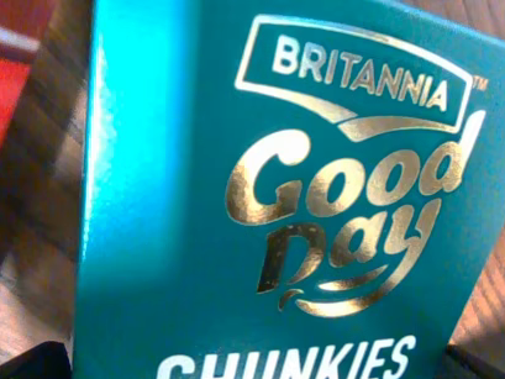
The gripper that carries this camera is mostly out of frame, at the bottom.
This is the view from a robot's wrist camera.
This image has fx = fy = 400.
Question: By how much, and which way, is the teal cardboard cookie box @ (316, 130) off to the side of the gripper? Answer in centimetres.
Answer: 1.2 centimetres to the right

